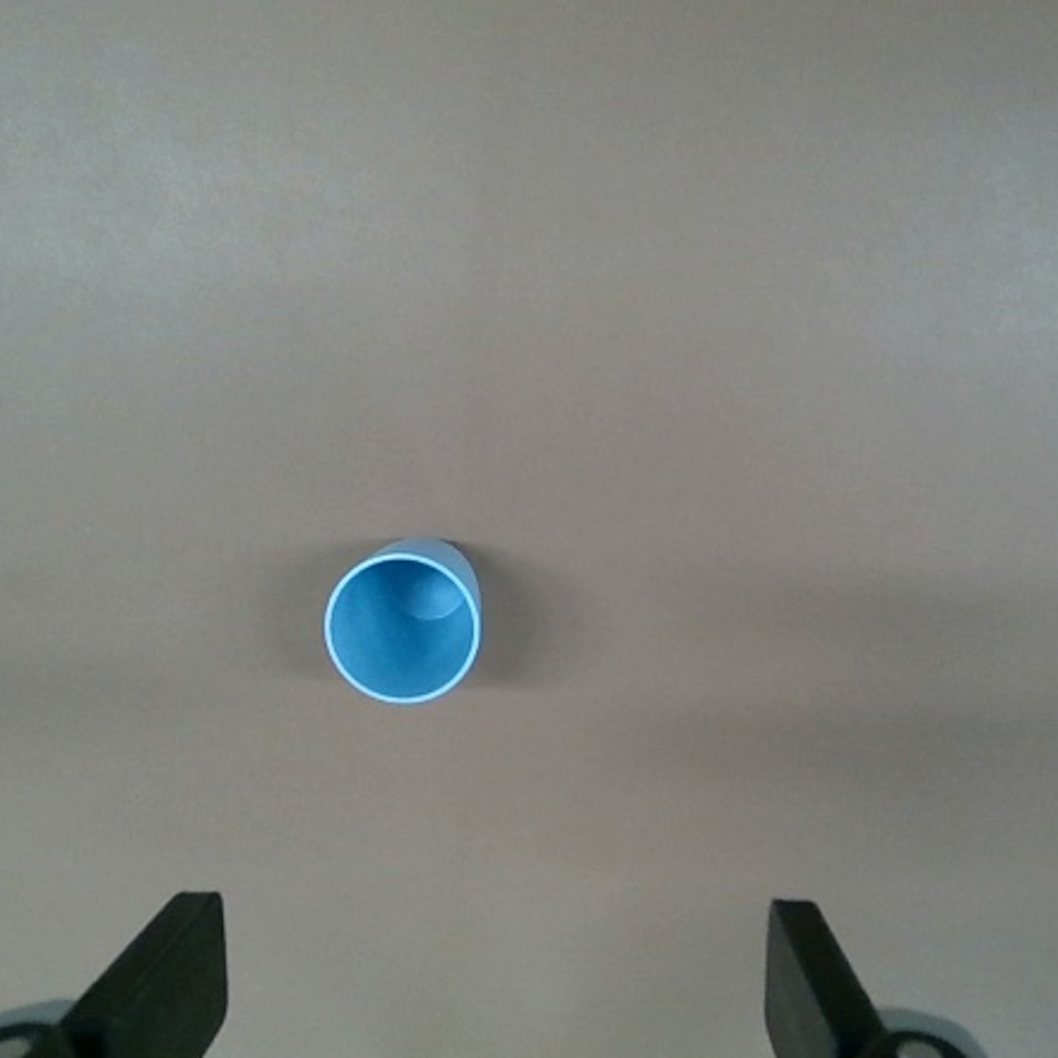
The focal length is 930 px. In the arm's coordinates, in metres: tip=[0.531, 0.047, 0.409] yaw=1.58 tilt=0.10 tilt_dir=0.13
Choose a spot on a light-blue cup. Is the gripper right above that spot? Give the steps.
Light-blue cup: pixel (402, 614)
Spot straight below the gripper: (533, 537)
Error right in the image ≈ -0.080 m
Error up in the image ≈ -0.044 m
Image right, in the arm's axes = (cos(yaw), sin(yaw)) = (cos(1.58), sin(1.58)) = (-0.009, 1.000)
Image up, in the arm's axes = (-sin(yaw), cos(yaw)) = (-1.000, -0.009)
Move = error right · image right + error up · image up = -0.080 · (-0.009, 1.000) + (-0.044) · (-1.000, -0.009) = (0.045, -0.080) m
New position = tip + move = (0.531, 0.047) + (0.045, -0.080) = (0.576, -0.033) m
Length of the move = √(0.045² + (-0.080)²) = 0.092 m
Lined up (within 0.02 m)? 0.092 ≥ 0.02, so no
